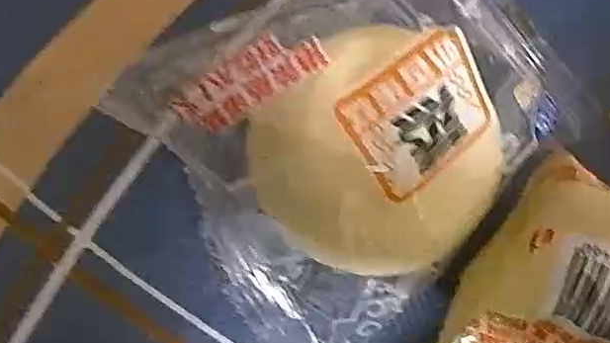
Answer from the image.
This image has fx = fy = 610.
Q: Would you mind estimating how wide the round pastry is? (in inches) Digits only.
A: 2.0
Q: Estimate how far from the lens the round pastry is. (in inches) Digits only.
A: 4.6
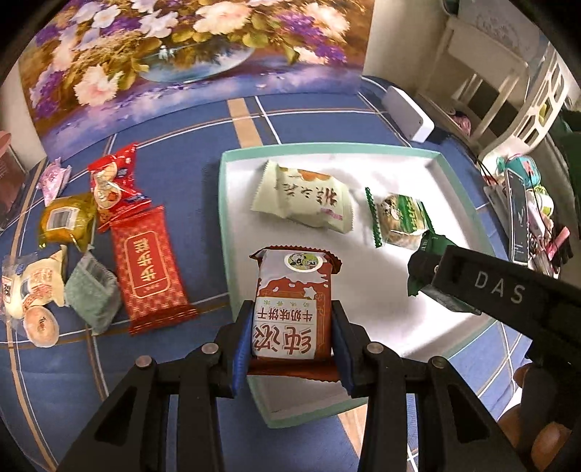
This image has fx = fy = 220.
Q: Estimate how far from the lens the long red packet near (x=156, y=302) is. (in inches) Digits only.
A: 5.8
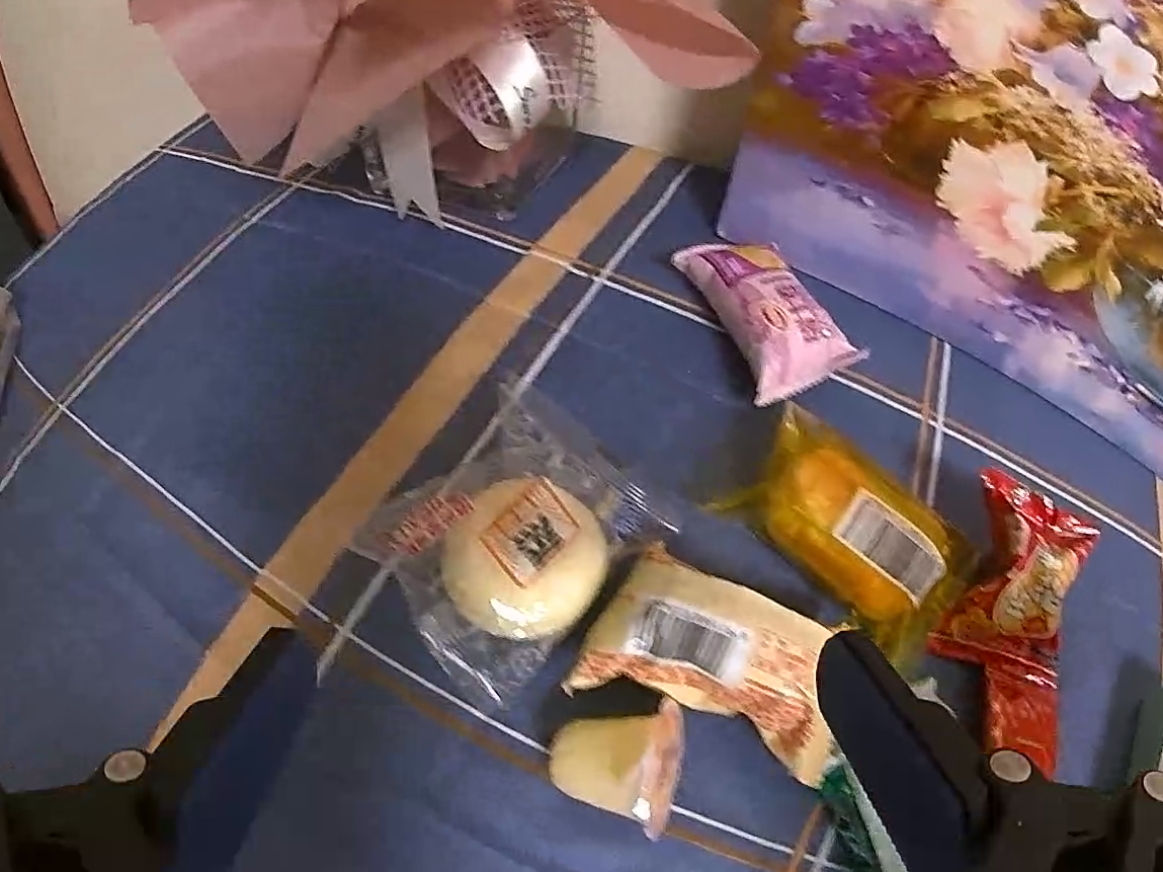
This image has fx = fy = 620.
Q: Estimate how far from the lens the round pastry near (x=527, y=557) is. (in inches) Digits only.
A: 7.9
